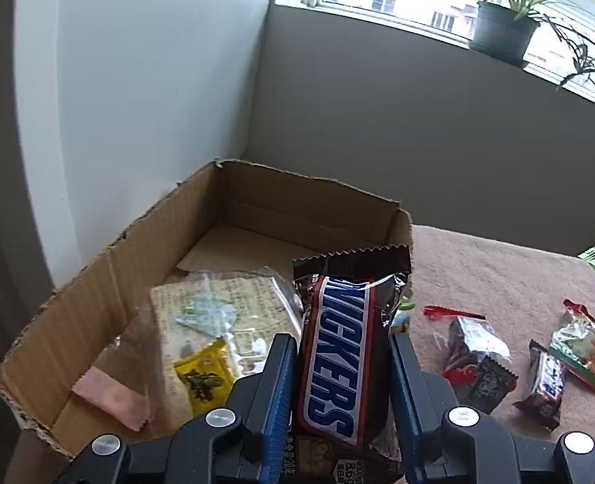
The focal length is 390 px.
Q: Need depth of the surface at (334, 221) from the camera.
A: About 32.5 cm.
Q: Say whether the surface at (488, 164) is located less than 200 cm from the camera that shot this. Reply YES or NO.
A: YES.
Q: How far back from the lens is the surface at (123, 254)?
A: About 22.2 cm.
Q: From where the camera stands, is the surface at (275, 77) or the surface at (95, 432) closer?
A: The surface at (95, 432).
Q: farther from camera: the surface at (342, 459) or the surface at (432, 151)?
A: The surface at (432, 151).
